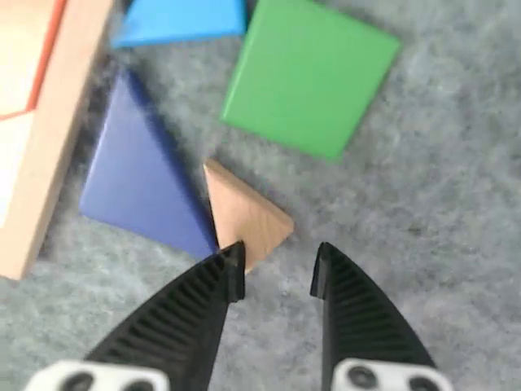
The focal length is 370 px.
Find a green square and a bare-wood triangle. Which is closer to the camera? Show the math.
Green square: at (309, 73), depth ~ 9.1 cm
Bare-wood triangle: at (248, 222), depth ~ 11.3 cm
Comparison: 9.1 < 11.3
Answer: green square
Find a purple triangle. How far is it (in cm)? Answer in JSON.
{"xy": [139, 183], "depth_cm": 10.9}
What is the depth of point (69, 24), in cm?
8.8
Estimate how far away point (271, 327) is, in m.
0.142
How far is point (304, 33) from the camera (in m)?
0.087
